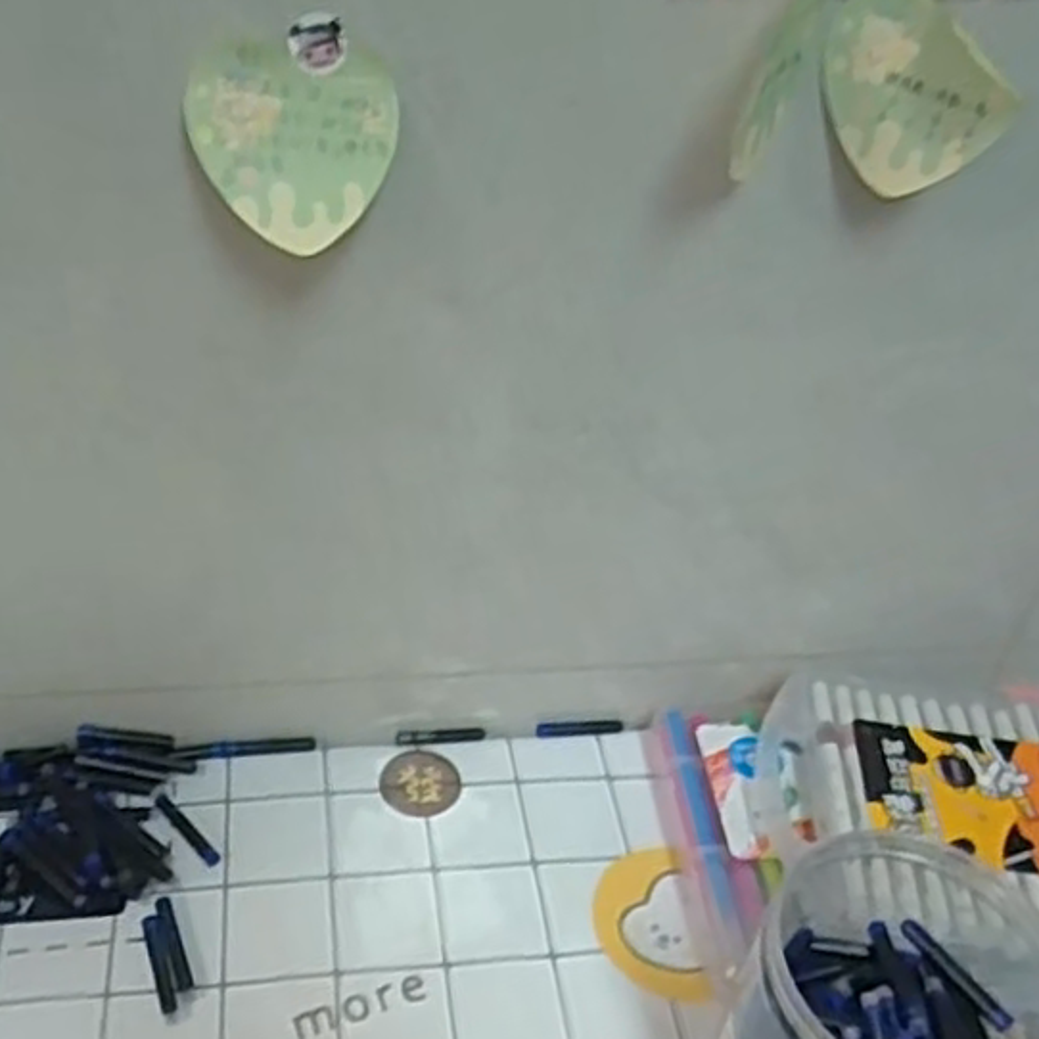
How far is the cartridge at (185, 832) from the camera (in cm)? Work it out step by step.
Edges: (156, 796), (218, 864)
Real size: about 4.4 cm
Size in the image = sqrt((218 - 156)^2 + (864 - 796)^2) = 92 px
Focal length: about 1170 px
Depth = focal length * real size / size in the image = 1170 * 4.4 / 92 = 56.0 cm
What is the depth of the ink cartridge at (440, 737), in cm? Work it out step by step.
Edges: (394, 738), (486, 734)
Real size: about 4.9 cm
Size in the image = sqrt((486 - 394)^2 + (738 - 734)^2) = 92 px
Depth = focal length * real size / size in the image = 1170 * 4.9 / 92 = 62.3 cm
